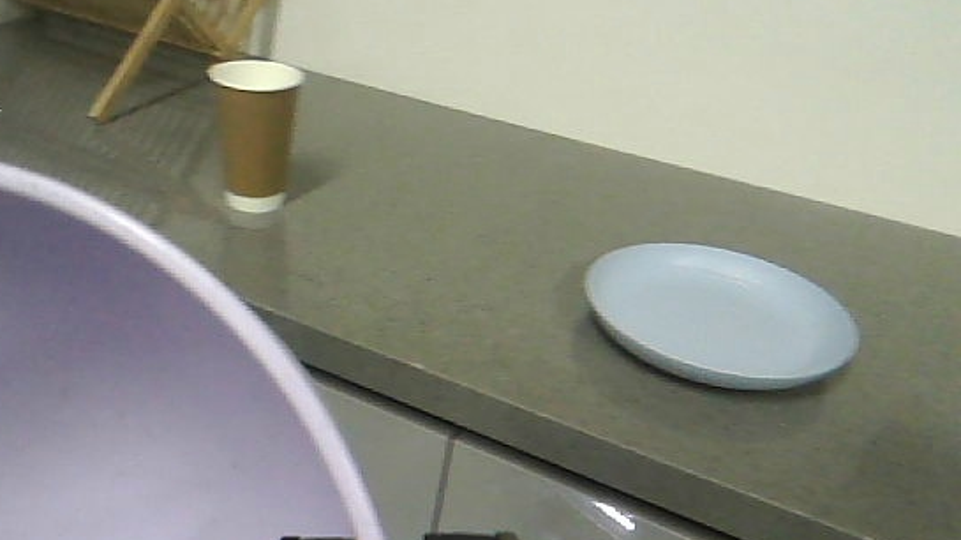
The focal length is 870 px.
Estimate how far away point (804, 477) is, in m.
0.64
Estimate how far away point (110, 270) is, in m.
0.14
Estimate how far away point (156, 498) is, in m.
0.16
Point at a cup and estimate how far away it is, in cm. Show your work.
Location: (258, 90)
Endpoints: (256, 60), (256, 212)
Size in the image = 212 - 60 = 152 px
Actual size ≈ 15.5 cm
Distance from the camera = focal length · actual size / size in the image = 870 · 15.5 / 152 = 88.7 cm
